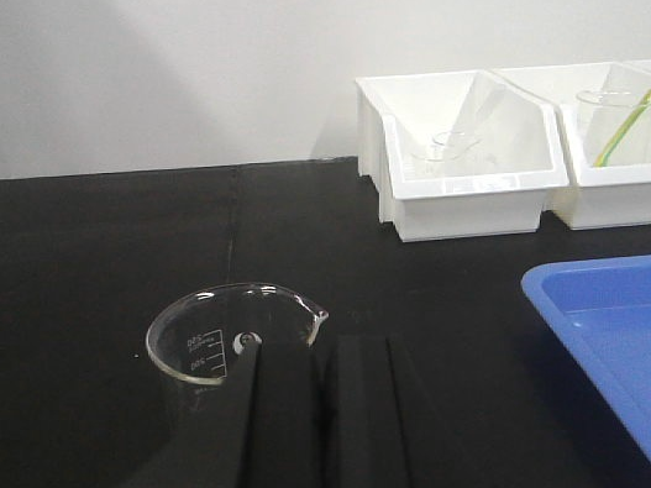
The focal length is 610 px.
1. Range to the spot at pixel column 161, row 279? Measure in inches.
20.3 in
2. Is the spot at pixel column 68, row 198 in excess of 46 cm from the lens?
yes
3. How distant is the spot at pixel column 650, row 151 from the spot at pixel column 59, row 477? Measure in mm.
594 mm
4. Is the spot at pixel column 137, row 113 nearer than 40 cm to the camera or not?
no
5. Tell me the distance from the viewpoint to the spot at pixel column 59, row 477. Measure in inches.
12.9 in
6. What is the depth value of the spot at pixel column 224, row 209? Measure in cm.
64.7 cm
